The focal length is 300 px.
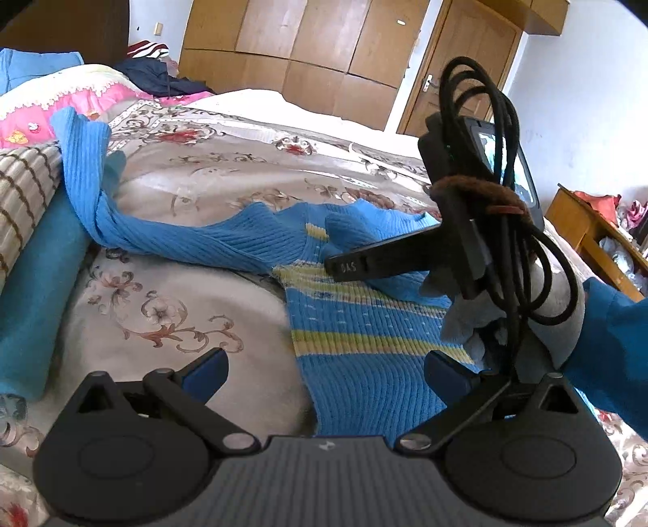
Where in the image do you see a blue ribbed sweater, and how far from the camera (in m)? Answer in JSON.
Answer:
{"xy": [363, 336], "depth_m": 0.246}

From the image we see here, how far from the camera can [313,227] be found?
0.35 meters

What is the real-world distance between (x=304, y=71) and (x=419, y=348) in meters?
2.21

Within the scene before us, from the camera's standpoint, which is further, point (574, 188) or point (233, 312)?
point (574, 188)

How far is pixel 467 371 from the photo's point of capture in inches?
4.10

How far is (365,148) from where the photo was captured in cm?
82.2

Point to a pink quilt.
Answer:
(32, 118)

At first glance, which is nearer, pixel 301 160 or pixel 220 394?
pixel 220 394

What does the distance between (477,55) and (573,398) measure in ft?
10.86

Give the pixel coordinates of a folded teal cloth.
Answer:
(37, 291)

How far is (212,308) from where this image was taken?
0.744ft

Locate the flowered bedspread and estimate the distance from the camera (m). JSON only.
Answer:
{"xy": [170, 307], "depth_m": 0.214}

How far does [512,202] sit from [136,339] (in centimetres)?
24.0

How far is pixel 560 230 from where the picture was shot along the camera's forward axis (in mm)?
1295

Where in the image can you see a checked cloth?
(24,191)

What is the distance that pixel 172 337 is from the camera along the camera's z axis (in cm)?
19.4

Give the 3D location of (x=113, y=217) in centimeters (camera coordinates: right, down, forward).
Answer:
(-19.2, -5.8, 21.8)

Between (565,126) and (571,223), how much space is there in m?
1.18

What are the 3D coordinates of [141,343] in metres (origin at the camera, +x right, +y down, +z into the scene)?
(-0.130, 0.044, 0.181)

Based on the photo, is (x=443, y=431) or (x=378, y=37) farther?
(x=378, y=37)

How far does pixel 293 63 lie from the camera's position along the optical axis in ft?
5.74

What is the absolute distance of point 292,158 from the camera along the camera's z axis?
1.963 feet
